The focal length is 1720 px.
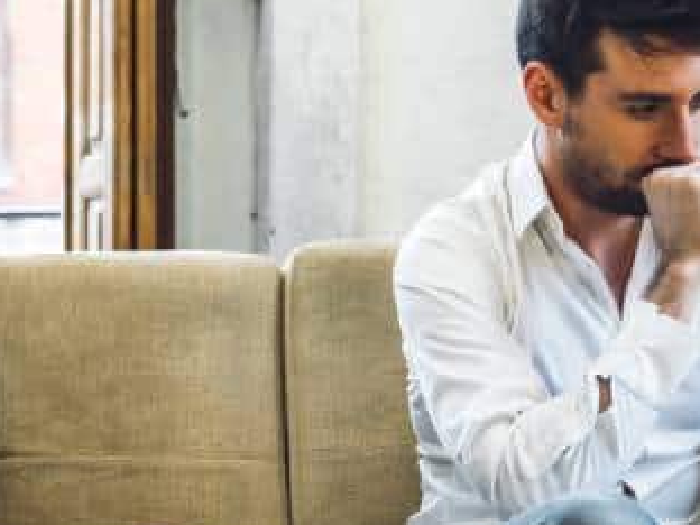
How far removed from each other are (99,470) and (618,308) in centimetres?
67

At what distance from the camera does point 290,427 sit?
85.1 inches

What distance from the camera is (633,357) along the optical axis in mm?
1600

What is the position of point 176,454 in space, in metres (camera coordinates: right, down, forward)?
(-0.21, 0.24, 2.11)

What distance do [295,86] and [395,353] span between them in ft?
2.83

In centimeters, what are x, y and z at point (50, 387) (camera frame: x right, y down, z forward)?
(-37, 16, 212)

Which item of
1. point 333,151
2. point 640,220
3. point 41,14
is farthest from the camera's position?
point 41,14

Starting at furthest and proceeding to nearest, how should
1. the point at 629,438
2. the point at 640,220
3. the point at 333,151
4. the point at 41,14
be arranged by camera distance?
the point at 41,14, the point at 333,151, the point at 640,220, the point at 629,438

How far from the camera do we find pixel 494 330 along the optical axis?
1.73 m

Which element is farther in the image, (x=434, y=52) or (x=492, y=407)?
(x=434, y=52)

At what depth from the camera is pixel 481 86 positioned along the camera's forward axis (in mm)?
3036

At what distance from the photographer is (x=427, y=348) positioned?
68.4 inches

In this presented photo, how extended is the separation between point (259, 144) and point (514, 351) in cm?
132

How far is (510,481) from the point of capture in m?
1.59

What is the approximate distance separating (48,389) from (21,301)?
12cm

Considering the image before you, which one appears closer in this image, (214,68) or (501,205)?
(501,205)

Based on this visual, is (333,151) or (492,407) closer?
(492,407)

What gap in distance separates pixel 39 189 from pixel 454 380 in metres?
9.20

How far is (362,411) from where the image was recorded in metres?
2.14

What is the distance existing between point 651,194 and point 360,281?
55 centimetres

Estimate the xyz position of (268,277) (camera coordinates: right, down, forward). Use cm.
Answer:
(-11, 2, 222)

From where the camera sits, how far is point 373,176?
9.83ft

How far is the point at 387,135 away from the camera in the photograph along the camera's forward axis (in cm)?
300
